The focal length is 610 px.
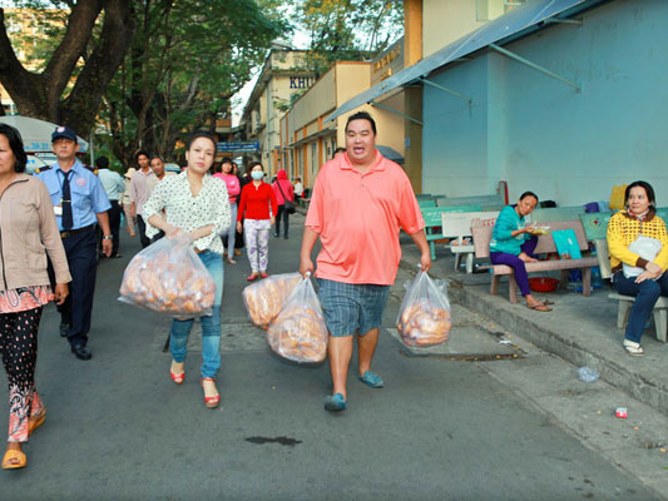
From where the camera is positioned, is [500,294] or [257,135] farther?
[257,135]

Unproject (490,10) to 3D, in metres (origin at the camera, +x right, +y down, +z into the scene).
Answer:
(3.79, -5.81, 14.93)

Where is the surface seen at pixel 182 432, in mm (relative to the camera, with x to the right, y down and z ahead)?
(-949, 1140, 3826)

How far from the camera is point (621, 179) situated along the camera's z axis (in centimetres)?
870

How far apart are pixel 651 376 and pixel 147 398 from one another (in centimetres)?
362

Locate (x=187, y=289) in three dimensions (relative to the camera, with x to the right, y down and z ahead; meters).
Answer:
(-0.96, 0.26, 4.01)

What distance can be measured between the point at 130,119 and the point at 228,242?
86.0 feet

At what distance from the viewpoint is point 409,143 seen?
1918 centimetres

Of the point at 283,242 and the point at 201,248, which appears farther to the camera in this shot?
the point at 283,242

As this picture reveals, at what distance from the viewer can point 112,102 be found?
24.0 metres

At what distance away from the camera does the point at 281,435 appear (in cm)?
381

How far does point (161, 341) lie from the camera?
6.02 meters

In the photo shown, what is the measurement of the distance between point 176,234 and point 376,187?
1.39 m

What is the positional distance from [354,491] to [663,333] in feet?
11.5

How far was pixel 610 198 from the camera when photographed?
865 cm

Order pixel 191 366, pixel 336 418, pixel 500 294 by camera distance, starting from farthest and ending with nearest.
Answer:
pixel 500 294
pixel 191 366
pixel 336 418

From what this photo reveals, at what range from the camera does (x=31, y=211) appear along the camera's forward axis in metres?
3.55

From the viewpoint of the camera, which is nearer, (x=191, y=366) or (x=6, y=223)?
(x=6, y=223)

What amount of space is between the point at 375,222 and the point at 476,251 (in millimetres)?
3887

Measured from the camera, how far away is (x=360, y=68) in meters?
26.3

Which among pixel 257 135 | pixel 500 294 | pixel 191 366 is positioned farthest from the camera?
pixel 257 135

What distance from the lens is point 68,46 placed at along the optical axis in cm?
1210

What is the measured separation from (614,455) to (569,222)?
4.92 metres
